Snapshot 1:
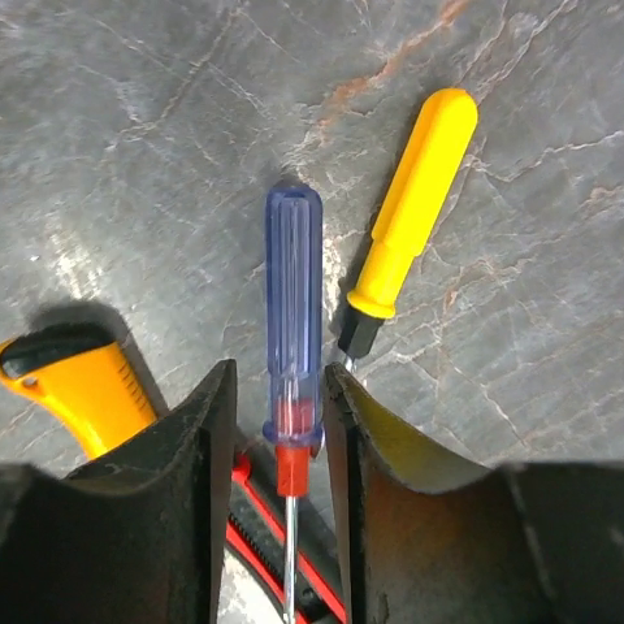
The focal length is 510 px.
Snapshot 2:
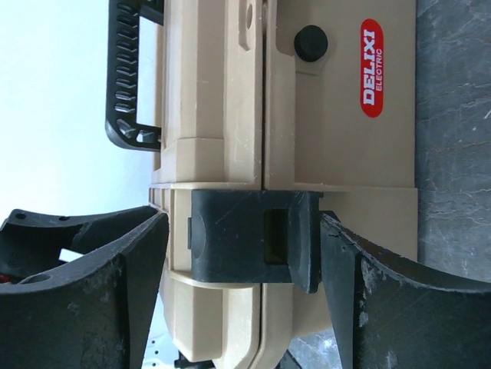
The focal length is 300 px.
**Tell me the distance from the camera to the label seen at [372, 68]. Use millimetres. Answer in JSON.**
{"estimate_mm": 240}

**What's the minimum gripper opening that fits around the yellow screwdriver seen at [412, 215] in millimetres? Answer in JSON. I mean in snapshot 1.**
{"estimate_mm": 20}

